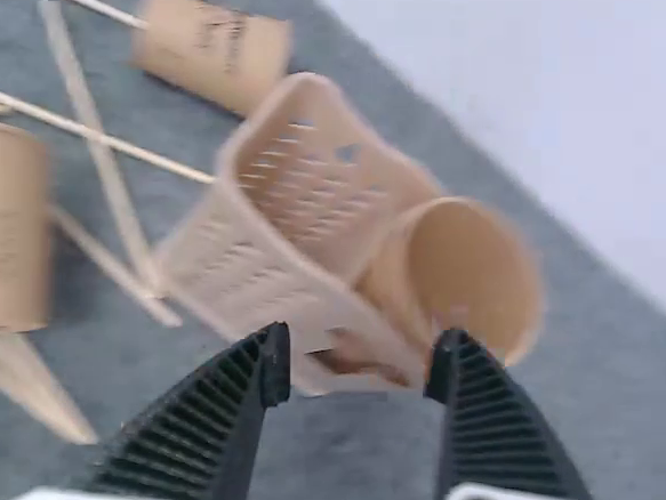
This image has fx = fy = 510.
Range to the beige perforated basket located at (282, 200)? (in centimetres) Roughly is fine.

29 centimetres

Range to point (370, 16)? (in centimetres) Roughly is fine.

45 centimetres

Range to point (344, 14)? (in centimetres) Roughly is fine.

45 centimetres

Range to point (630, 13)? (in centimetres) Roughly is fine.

36 centimetres

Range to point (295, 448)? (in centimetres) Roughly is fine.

33 centimetres

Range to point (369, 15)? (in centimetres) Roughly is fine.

44 centimetres

